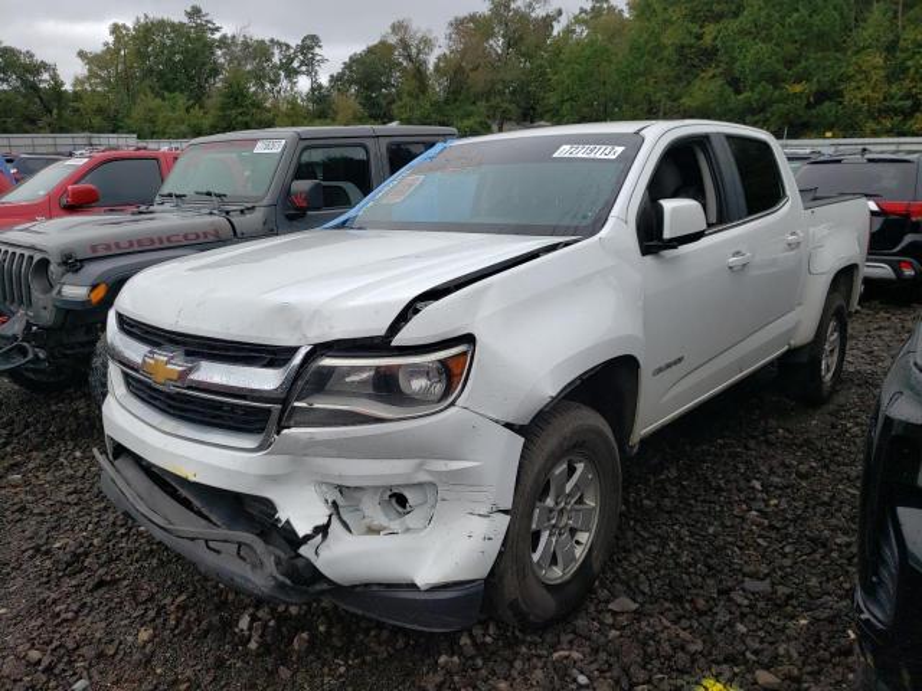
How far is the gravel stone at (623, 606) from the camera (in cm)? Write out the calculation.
Edge pixels: (607, 605), (639, 605)
Physical span: about 11.9 cm
Apparent span = 639 - 607 = 32 px
Focal length: about 730 px
Distance from the camera = focal length * physical span / apparent span = 730 * 11.9 / 32 = 271.5 cm
